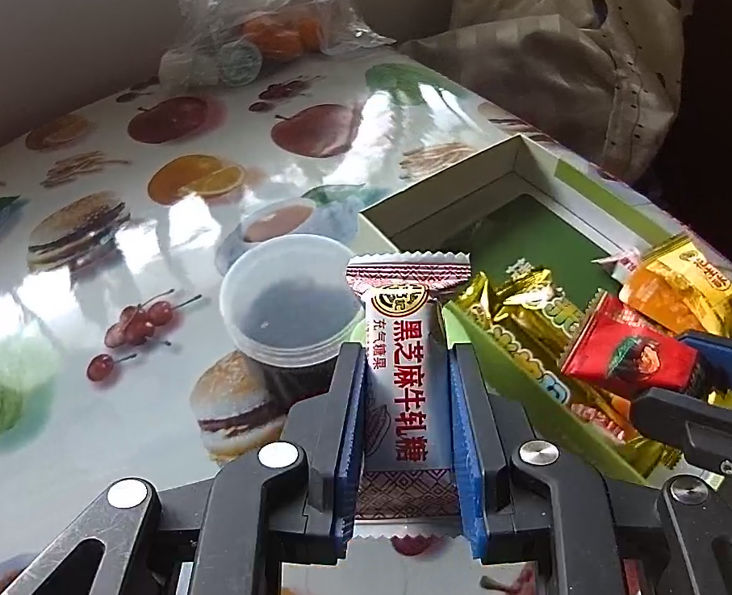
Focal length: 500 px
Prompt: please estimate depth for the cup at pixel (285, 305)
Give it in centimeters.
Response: 21.9

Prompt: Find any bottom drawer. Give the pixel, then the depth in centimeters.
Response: no bottom drawer in this image

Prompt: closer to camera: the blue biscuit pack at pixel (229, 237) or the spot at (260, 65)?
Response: not in view

